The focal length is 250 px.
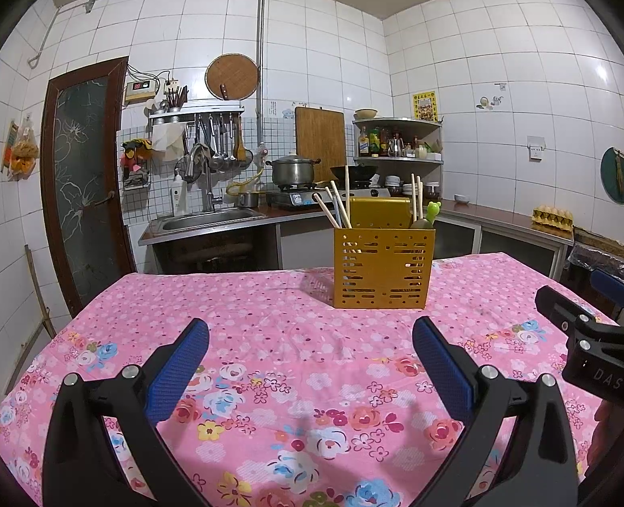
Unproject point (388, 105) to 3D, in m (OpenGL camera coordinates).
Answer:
(0.730, 1.397, -1.966)

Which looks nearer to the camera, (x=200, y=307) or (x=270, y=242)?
(x=200, y=307)

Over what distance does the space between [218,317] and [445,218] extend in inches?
52.96

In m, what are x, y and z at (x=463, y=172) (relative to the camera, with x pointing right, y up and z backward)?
(1.186, 0.624, -1.595)

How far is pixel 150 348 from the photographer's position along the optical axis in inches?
10.44

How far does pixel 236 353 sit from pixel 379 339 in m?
0.182

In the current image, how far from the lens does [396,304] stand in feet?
1.215

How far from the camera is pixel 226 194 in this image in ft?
4.705

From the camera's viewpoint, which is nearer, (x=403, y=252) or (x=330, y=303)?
(x=403, y=252)

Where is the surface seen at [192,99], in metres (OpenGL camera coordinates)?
(-0.740, 0.955, -1.184)

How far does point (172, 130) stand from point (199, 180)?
371 millimetres

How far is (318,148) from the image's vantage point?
1.706 metres

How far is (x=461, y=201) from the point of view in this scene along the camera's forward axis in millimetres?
1590

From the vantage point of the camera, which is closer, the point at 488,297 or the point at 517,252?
the point at 488,297

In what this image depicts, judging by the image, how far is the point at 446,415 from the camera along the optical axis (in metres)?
0.173

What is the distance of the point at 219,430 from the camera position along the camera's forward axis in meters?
0.170

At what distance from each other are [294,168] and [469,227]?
3.335 feet

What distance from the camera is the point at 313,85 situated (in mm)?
1562

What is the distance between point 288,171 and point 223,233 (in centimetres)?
50.5

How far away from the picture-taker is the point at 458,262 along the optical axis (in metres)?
0.527

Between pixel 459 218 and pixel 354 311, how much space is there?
1.163 metres

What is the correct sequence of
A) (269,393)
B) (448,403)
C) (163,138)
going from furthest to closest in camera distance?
(163,138)
(269,393)
(448,403)

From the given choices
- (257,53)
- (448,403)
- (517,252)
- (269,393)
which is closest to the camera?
(448,403)
